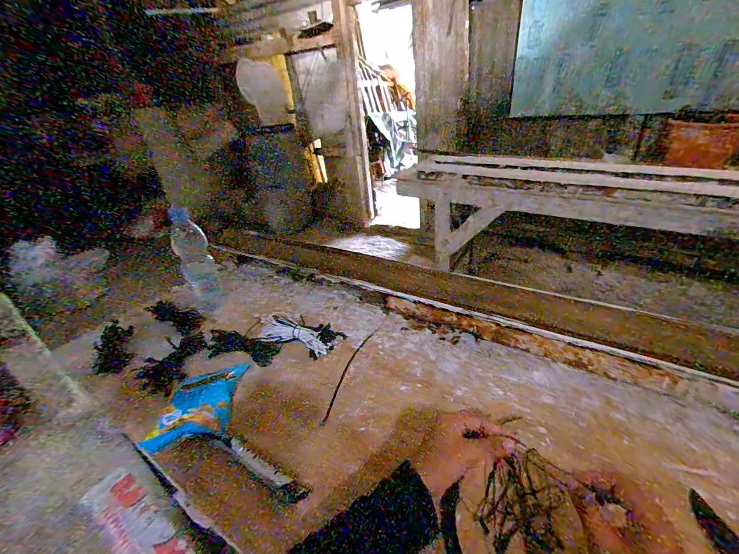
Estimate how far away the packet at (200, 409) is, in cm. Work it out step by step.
Edge pixels: (138, 446), (248, 366)
Real size ≈ 20.8 cm
Size in the image = sqrt((248 - 138)^2 + (446 - 366)^2) = 136 px
Focal length ≈ 330 px
Depth = focal length * real size / size in the image = 330 * 20.8 / 136 = 50.5 cm
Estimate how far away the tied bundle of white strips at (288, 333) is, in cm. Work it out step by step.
Edge pixels: (260, 328), (328, 347)
Real size ≈ 13.2 cm
Size in the image = sqrt((328 - 260)^2 + (347 - 328)^2) = 71 px
Depth = focal length * real size / size in the image = 330 * 13.2 / 71 = 61.4 cm
